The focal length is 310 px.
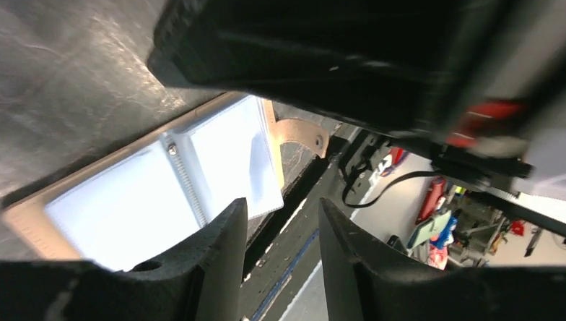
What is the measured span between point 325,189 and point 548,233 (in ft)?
15.41

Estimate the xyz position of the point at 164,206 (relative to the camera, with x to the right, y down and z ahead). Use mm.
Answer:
(-75, 29, 198)

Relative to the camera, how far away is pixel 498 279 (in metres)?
0.03

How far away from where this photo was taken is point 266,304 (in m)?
0.34

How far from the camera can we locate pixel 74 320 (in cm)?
3.2

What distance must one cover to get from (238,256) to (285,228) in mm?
204

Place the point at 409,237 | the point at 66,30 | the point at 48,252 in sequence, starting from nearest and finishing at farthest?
the point at 66,30
the point at 48,252
the point at 409,237

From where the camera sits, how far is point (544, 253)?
363.0cm

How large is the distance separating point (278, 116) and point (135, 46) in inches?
4.56

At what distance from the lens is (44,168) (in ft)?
0.47

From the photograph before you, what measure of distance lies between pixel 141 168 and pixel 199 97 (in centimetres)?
5.3

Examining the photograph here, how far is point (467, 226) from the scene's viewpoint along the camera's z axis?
5285mm

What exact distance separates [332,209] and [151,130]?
0.366 feet

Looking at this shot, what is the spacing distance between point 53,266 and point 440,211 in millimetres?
751

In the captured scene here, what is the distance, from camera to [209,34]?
0.245ft

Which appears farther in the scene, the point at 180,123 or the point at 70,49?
the point at 180,123

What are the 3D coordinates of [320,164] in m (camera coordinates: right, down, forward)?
(0.038, 0.004, 0.318)

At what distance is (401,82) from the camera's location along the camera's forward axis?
3.07 inches

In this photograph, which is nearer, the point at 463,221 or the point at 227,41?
the point at 227,41

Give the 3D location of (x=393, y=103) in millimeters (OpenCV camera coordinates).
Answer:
(28, -15, 79)

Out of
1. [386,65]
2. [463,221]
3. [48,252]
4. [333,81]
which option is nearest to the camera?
[386,65]

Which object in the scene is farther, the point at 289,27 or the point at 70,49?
the point at 70,49

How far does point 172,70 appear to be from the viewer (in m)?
0.09
